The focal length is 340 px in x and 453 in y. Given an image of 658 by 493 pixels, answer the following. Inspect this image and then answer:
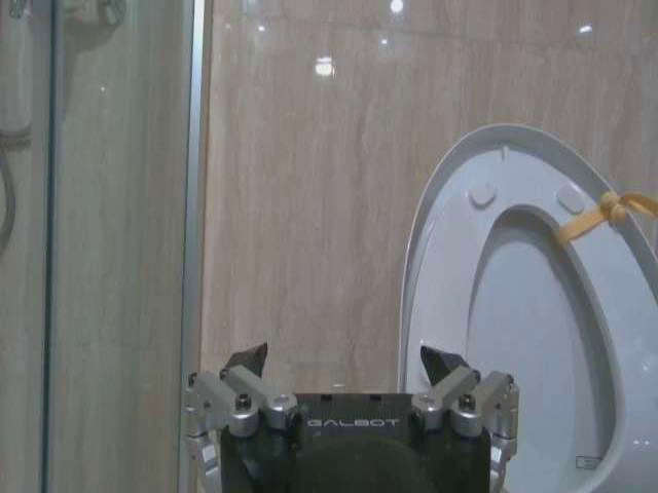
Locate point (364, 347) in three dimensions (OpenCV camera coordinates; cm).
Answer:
(7.1, 16.4, 76.3)

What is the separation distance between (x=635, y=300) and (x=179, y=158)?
0.805 metres

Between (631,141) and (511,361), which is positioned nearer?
(511,361)

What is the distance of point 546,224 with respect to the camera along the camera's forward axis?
1.613 feet

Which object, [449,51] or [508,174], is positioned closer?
[508,174]

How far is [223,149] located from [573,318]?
0.710m

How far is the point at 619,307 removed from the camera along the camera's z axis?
44.5cm

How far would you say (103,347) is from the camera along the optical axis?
2.243 ft

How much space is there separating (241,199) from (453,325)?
515mm

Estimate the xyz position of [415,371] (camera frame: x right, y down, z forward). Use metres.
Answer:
(0.106, 0.115, 0.429)

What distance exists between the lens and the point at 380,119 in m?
0.753

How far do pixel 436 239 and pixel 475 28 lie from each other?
19.67 inches

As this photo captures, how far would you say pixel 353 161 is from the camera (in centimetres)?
75.5

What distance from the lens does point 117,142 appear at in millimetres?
718

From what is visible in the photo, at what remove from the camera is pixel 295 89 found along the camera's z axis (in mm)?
758

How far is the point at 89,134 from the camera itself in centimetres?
72.2

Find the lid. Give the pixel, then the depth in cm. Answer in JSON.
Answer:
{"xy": [525, 307], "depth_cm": 49.4}
